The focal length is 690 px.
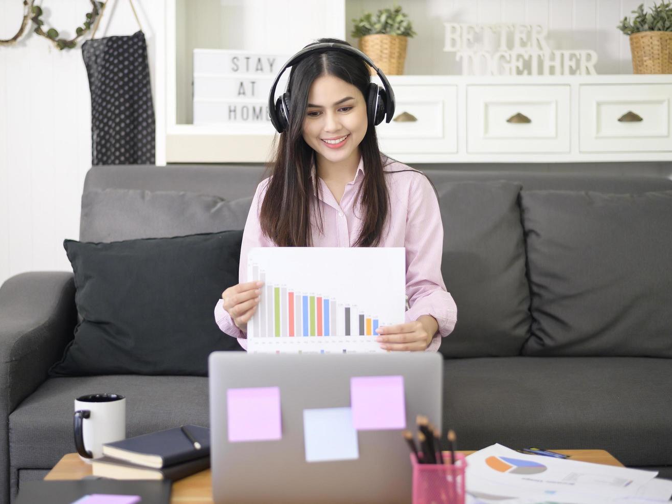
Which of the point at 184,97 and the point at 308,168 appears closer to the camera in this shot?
the point at 308,168

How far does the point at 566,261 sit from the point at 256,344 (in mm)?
1054

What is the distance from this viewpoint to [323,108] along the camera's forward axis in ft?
4.64

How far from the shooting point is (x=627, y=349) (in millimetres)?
1833

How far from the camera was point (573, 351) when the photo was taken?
1.85 meters

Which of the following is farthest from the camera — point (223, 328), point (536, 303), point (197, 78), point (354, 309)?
point (197, 78)

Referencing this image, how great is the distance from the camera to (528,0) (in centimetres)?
266

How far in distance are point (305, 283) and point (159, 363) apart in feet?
2.28

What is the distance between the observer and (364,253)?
113 centimetres

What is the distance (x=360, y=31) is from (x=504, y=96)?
545 mm

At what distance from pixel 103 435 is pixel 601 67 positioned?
7.68 ft

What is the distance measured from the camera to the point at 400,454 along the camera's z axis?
0.82 m

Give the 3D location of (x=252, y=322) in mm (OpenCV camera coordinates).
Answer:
(-138, 116, 1142)

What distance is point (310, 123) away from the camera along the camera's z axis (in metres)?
1.44

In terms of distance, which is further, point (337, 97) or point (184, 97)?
point (184, 97)

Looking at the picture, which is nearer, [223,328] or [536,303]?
[223,328]

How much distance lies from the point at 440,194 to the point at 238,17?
118 centimetres

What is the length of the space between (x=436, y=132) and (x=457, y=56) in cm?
29

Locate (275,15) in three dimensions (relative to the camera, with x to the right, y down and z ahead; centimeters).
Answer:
(-23, -89, 261)

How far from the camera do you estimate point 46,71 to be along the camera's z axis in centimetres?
258

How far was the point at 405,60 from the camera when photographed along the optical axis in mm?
2648

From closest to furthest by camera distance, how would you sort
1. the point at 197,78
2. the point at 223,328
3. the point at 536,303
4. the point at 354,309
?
the point at 354,309
the point at 223,328
the point at 536,303
the point at 197,78

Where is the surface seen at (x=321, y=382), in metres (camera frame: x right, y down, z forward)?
(-0.02, 0.15, 0.81)
